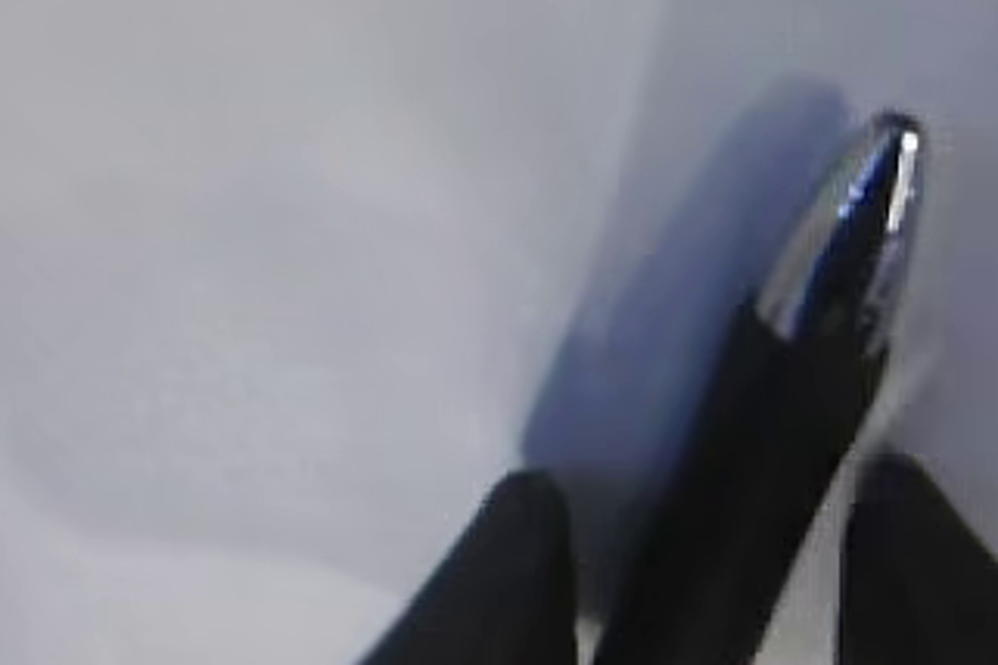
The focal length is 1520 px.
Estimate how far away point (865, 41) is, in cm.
10.1
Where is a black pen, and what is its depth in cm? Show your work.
Pixel: (778, 424)
Endpoints: (650, 525), (785, 582)
Apparent size = sqrt((785 - 650)**2 + (582 - 525)**2) = 147 px
Real size ~ 1.0 cm
Depth = focal length * real size / apparent size = 1520 * 1.0 / 147 = 10.3 cm
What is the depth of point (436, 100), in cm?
10.6
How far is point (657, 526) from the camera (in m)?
0.111
